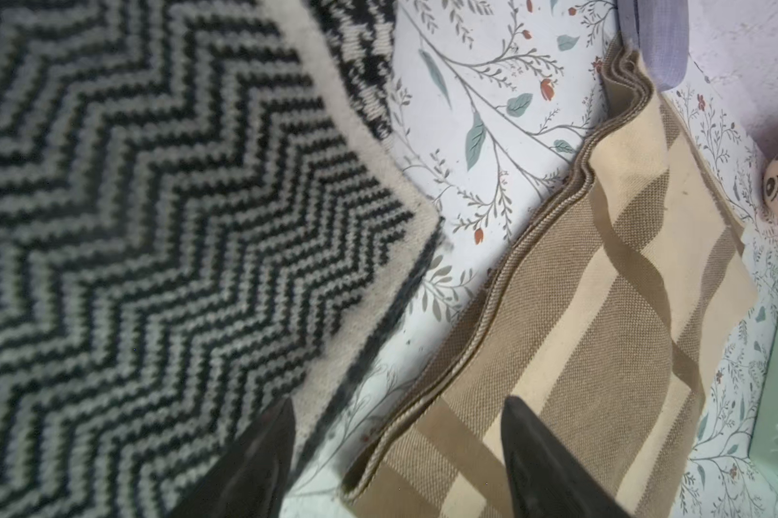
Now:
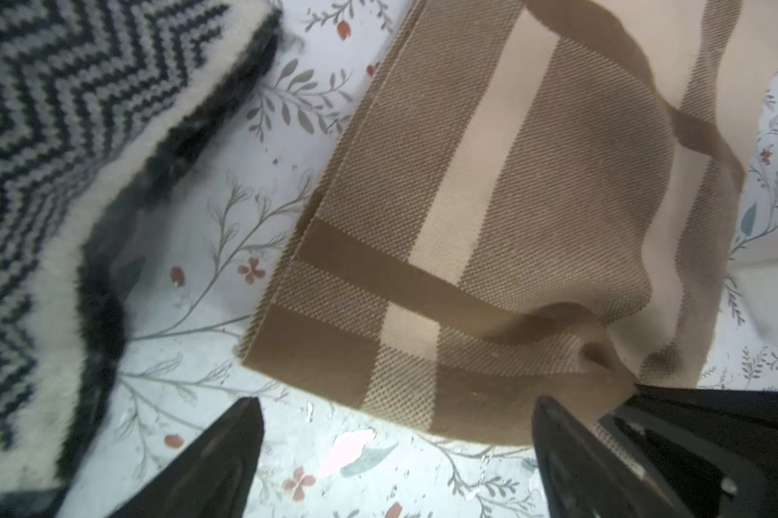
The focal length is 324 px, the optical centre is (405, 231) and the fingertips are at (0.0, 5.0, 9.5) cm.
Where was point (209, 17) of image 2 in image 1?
[398, 221]
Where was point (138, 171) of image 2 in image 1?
[341, 378]
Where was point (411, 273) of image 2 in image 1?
[481, 451]
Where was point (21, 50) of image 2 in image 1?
[269, 245]
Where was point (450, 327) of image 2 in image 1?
[491, 505]
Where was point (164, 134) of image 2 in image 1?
[363, 341]
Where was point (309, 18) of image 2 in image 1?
[457, 222]
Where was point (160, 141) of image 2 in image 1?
[360, 348]
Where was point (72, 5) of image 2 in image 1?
[315, 209]
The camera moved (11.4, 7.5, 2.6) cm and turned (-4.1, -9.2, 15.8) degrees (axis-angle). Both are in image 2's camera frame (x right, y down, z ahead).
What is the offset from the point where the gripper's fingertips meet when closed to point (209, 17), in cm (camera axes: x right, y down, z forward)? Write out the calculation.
Match in image 1: (398, 221)
Lens distortion: small
Without the rotation = (398, 221) rotated by (4.1, 9.2, -15.8) degrees = (444, 193)
Shift in x = 444 - 209 = 235 px
Pixels from centre = 444 - 405 = 39 px
Depth = (focal length · move right - pixels from centre · move ahead) / shift = (324 · 11.4 - 39 · 2.6) / 235 = (3693.6 - 101.4) / 235 = 3592.2 / 235 = 15.3 cm
Right of the camera ≈ -9.2 cm
Down from the camera ≈ -9.5 cm
Offset = (right, down, depth) - fingertips = (-9.2, -9.5, 15.3) - (0.0, 5.0, 9.5) = (-9.2, -14.5, 5.8) cm
Between the fingers? no
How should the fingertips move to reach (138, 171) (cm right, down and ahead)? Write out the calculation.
Match in image 1: (341, 378)
Lens distortion: small
Without the rotation = (341, 378) rotated by (4.1, 9.2, -15.8) degrees = (432, 354)
Shift in x = 432 - 138 = 294 px
Pixels from centre = 432 - 405 = 27 px
Depth = (focal length · move right - pixels from centre · move ahead) / shift = (324 · 11.4 - 27 · 2.6) / 294 = (3693.6 - 70.2) / 294 = 3623.4 / 294 = 12.3 cm
Right of the camera ≈ -10.1 cm
Down from the camera ≈ -2.1 cm
Offset = (right, down, depth) - fingertips = (-10.1, -2.1, 12.3) - (0.0, 5.0, 9.5) = (-10.1, -7.1, 2.8) cm
Between the fingers? no
